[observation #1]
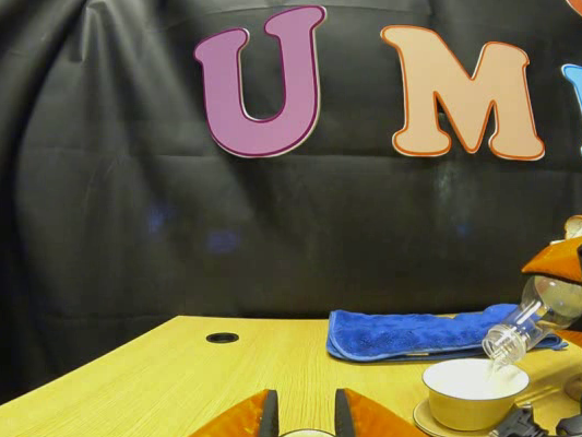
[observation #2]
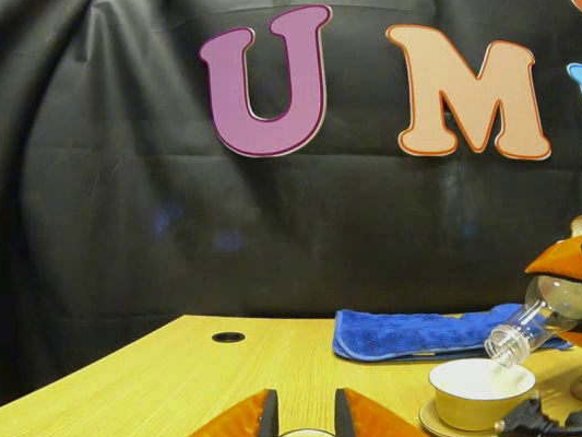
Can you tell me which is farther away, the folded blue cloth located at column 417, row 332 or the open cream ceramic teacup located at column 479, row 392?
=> the folded blue cloth
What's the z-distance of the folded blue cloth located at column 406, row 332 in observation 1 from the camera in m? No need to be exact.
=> approximately 0.41 meters
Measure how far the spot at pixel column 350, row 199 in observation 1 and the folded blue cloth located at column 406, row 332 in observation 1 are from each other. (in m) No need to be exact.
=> approximately 0.29 meters
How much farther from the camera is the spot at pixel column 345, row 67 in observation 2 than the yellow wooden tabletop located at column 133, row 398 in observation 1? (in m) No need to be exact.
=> 0.31 meters
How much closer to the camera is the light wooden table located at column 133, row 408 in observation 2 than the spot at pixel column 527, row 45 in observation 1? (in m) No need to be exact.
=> 0.31 meters
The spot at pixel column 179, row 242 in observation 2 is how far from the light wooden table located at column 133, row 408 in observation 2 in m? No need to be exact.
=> approximately 0.43 meters
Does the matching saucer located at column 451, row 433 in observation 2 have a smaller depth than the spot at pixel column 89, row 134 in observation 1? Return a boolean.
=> true
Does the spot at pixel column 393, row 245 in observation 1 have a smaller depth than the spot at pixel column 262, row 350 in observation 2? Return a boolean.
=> false
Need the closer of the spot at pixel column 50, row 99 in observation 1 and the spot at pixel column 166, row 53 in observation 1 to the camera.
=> the spot at pixel column 50, row 99 in observation 1
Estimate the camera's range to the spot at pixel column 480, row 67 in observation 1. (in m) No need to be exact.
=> approximately 0.57 meters
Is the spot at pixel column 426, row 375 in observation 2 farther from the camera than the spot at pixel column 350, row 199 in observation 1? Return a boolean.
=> false
